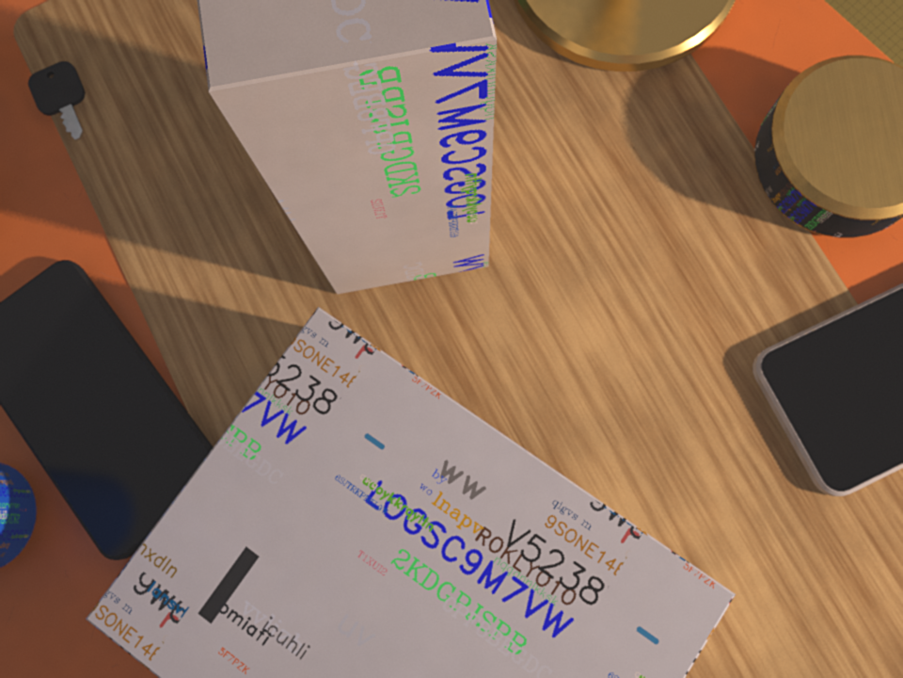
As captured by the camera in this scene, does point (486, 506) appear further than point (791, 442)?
No

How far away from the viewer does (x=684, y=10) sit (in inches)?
17.09

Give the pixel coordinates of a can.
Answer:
[836,147]

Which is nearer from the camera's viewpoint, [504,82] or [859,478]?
[859,478]

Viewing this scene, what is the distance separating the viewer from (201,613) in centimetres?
33.6

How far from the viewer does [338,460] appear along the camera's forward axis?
1.138 ft

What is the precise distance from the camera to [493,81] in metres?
0.24

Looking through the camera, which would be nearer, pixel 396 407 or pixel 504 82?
pixel 396 407

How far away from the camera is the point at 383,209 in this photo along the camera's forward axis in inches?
12.72

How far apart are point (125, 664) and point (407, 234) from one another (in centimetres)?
24.0

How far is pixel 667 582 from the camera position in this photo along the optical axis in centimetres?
33.2

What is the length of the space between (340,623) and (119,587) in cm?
9.2

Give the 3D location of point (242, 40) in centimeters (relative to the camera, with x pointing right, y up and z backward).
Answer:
(-5.6, 8.0, -22.3)

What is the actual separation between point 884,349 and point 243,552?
0.31 m

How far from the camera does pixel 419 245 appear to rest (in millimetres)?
372

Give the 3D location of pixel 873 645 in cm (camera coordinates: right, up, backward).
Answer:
(19.3, -14.0, -37.9)

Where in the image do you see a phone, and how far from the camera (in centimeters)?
(94,409), 40.6 centimeters

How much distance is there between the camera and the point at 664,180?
0.43 metres

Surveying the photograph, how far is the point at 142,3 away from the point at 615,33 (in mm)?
260
